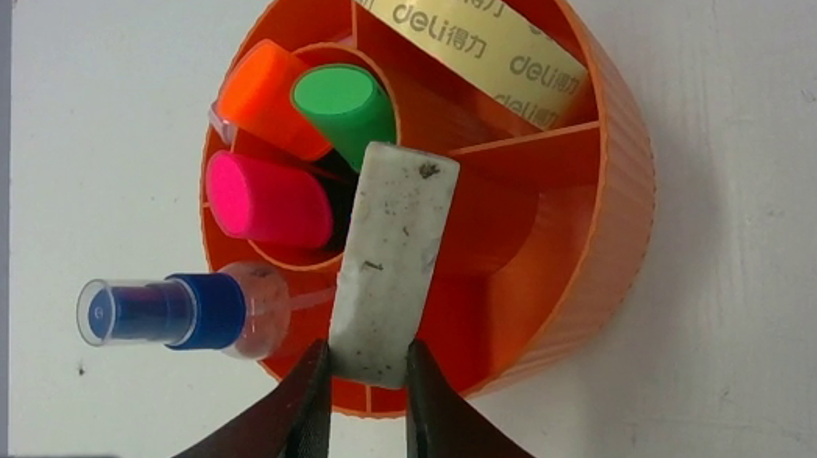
How wide is the white eraser where the fingers would close on it (centimetres)?
around 1.9 cm
How far from the camera would you say the white eraser is (centimetres)?
around 12.8 cm
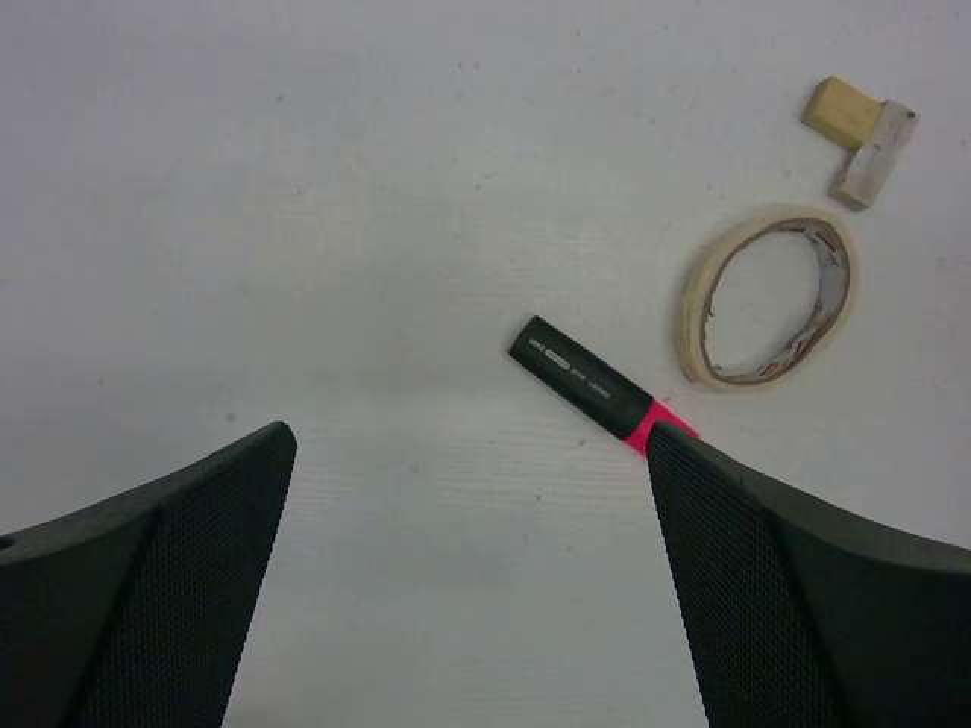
How far from the camera would you say the tiny tan block located at (844,114) is (centimetres)?
around 29.5 cm
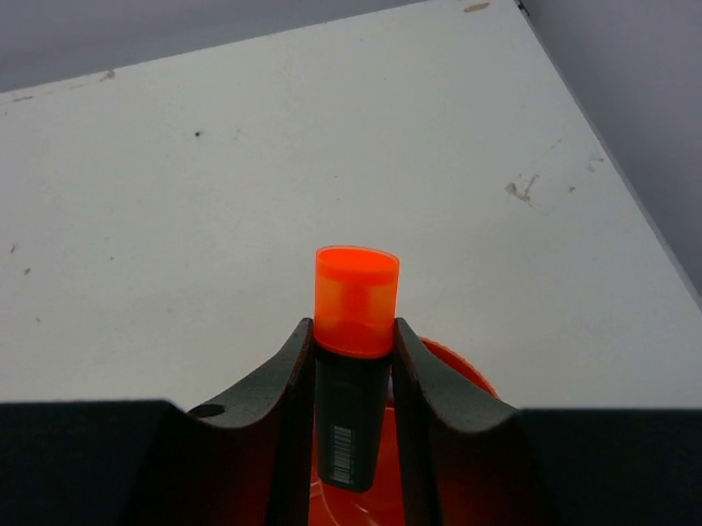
How far from the camera would you say the orange cap is (centimetres)?
around 12.6 cm
